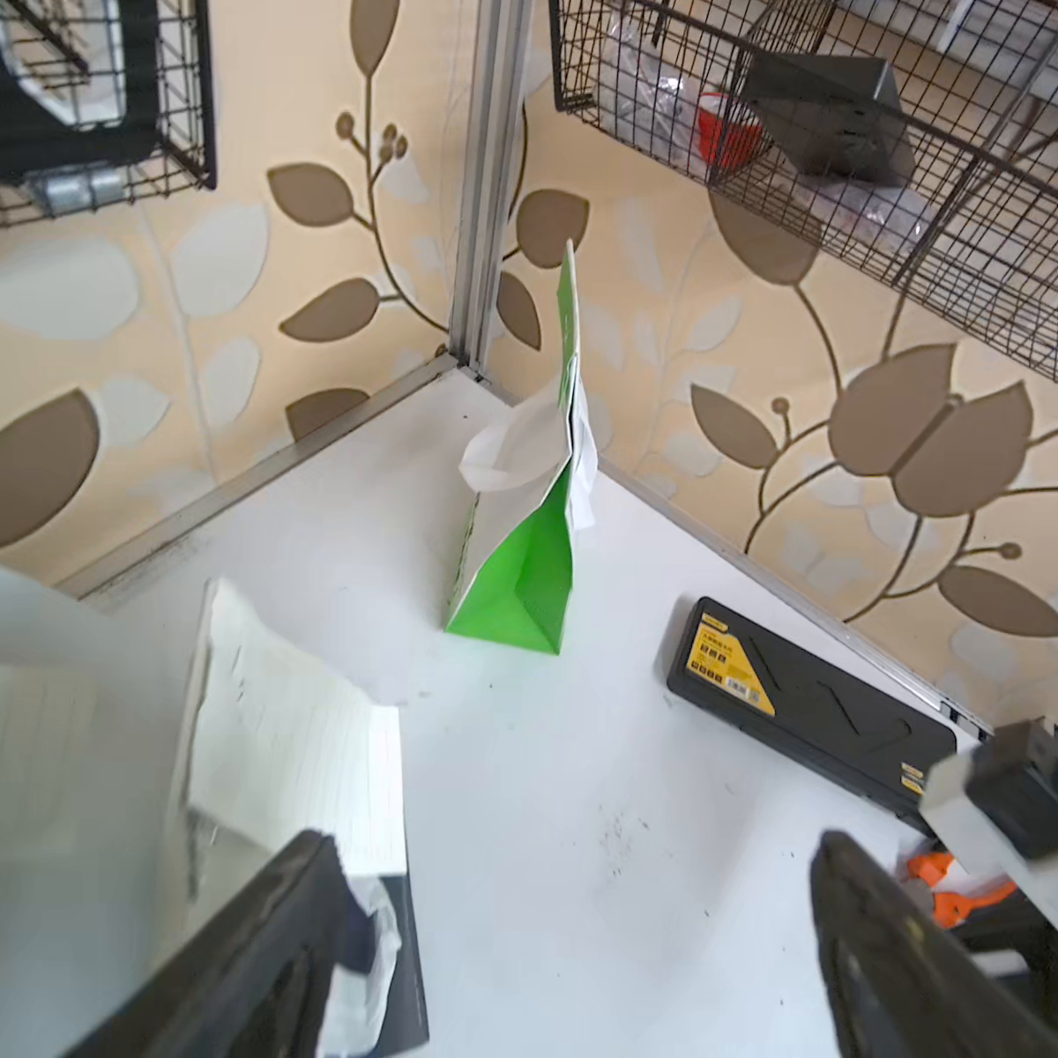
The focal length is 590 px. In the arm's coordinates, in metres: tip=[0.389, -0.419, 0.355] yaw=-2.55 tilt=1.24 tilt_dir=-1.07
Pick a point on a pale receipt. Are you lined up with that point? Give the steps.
Pale receipt: pixel (298, 747)
Spot straight below the gripper: (432, 1049)
Gap right in the image ≈ -0.074 m
Gap up in the image ≈ 0.066 m
Image right, in the arm's axes = (cos(yaw), sin(yaw)) = (cos(-2.55), sin(-2.55)) = (-0.830, -0.558)
Image up, in the arm's axes = (-sin(yaw), cos(yaw)) = (0.558, -0.830)
Move = gap right × image right + gap up × image up = -0.074 × (-0.830, -0.558) + 0.066 × (0.558, -0.830) = (0.098, -0.013) m
Goal = tip + move = (0.389, -0.419) + (0.098, -0.013) = (0.487, -0.432) m
Length of the move = √(0.098² + (-0.013)²) = 0.099 m
Lined up (within 0.02 m)? 0.099 ≥ 0.02, so no
